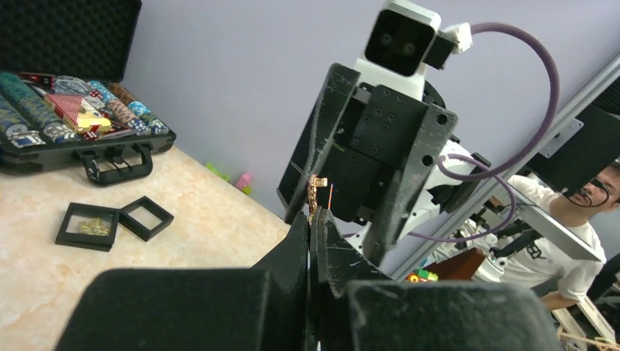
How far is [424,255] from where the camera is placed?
34.73 inches

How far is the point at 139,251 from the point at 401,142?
477 mm

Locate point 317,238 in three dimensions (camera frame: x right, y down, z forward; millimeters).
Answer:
(1, 21, 106)

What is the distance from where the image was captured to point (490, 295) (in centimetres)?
3.2

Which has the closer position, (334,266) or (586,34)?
(334,266)

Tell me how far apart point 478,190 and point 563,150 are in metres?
0.271

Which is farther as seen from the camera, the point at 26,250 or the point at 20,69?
the point at 20,69

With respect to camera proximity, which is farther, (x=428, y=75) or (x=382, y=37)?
(x=428, y=75)

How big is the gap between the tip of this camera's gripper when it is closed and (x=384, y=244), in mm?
41

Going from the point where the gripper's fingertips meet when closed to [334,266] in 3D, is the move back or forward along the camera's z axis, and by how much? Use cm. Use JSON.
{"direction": "back", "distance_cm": 6.7}

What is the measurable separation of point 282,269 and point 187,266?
53.0cm

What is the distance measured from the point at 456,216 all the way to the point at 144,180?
75.2 cm

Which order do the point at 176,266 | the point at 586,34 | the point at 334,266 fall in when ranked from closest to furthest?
the point at 334,266 < the point at 176,266 < the point at 586,34

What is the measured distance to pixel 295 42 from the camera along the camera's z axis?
747mm

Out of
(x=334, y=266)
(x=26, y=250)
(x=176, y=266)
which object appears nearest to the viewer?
(x=334, y=266)

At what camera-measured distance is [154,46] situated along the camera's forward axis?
795mm

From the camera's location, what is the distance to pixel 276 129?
32.63 inches

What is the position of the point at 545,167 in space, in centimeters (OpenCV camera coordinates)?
(63.0, -2.1, 85.6)

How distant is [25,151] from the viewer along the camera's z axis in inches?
18.44

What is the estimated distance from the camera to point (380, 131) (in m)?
0.226

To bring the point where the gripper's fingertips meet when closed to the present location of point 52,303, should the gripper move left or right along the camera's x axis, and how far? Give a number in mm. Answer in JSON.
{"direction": "left", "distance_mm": 324}

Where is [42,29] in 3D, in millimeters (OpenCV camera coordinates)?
(-508, -272, 584)

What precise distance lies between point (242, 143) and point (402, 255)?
0.552 metres

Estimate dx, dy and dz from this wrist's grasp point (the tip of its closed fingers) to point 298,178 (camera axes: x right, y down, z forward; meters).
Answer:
(-0.011, -0.017, 0.071)

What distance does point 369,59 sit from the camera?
0.239 meters

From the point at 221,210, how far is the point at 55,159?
31.5cm

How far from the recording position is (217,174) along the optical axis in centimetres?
89.4
